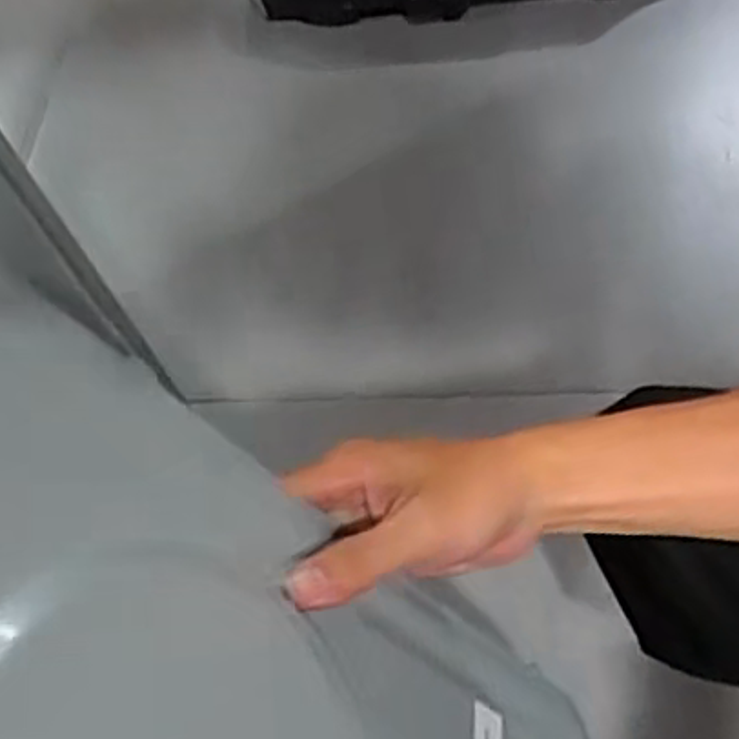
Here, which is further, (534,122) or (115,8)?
(115,8)

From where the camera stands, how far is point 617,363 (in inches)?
34.08

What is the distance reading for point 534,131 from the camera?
3.293 feet

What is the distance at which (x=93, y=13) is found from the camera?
130.8 cm

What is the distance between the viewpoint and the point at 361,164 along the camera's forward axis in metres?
1.06

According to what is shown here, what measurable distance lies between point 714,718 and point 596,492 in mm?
347

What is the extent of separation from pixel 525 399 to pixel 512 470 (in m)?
0.45

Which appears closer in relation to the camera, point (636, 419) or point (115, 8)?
point (636, 419)

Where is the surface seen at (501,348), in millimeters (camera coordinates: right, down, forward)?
(115, -19, 880)

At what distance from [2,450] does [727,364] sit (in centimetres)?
68.6

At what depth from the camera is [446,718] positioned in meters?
0.46

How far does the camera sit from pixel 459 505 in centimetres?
40.3

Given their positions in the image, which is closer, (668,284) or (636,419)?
(636,419)

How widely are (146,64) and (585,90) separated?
1.497 ft

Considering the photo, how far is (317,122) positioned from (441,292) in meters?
0.27

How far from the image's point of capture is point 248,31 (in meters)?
1.08

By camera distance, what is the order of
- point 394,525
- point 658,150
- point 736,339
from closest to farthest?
point 394,525, point 736,339, point 658,150

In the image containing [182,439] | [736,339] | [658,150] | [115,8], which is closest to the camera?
[182,439]

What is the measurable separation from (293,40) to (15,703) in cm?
91.5

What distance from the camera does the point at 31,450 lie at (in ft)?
1.00

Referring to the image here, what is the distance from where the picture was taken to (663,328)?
869 millimetres

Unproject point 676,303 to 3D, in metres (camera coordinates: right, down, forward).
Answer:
(0.271, -0.058, 0.881)

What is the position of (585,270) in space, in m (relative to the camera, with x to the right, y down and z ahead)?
(0.198, -0.091, 0.920)
